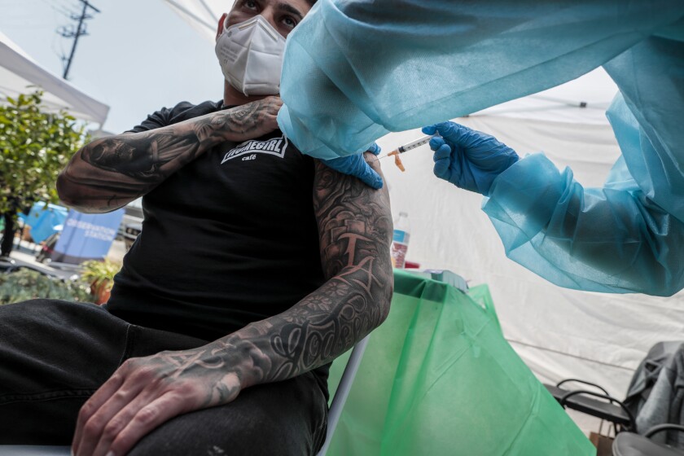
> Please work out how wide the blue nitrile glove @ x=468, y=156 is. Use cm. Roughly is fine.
11
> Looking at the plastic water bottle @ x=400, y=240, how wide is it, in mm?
53
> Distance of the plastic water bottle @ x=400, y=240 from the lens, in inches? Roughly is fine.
77
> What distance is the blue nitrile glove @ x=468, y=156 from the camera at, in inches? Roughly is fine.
44
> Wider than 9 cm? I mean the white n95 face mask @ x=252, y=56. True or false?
True.
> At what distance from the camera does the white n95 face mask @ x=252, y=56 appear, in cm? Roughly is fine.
123
